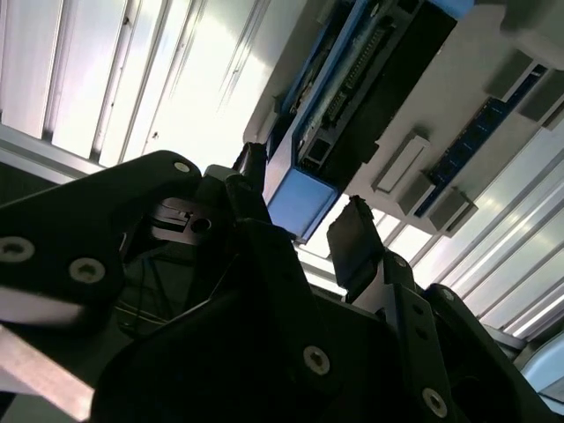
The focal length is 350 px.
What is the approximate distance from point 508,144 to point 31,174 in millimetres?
413

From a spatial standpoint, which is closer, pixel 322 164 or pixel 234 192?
pixel 234 192

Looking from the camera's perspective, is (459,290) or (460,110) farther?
(459,290)

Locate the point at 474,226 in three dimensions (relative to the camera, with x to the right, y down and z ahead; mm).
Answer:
(189, 17, 338)

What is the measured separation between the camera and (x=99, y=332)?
6.2 cm

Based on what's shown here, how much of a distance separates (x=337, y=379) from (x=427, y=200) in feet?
0.838

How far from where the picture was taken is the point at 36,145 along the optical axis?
29.4 centimetres

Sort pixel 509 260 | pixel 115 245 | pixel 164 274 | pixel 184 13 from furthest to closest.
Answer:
1. pixel 164 274
2. pixel 509 260
3. pixel 184 13
4. pixel 115 245

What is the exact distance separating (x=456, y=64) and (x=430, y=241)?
0.551ft

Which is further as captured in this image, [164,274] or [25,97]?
[164,274]

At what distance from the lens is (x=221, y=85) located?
0.888ft

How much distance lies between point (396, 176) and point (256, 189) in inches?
8.12

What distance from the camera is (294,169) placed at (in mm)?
133

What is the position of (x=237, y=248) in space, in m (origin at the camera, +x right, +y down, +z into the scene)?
(-0.011, 0.010, 0.091)

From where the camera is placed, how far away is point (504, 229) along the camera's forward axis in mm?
339

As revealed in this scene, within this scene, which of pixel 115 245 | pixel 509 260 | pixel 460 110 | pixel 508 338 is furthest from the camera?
pixel 508 338

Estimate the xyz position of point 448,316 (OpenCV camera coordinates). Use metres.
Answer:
(0.051, 0.033, 0.107)

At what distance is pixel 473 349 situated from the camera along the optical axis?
0.097 m

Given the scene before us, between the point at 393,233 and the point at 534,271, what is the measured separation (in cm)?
16.6

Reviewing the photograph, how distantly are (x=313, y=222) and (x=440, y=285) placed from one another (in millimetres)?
53

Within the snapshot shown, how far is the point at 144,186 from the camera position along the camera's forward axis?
0.088m

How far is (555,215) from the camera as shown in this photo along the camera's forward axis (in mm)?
330

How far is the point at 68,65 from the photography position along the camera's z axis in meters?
0.263
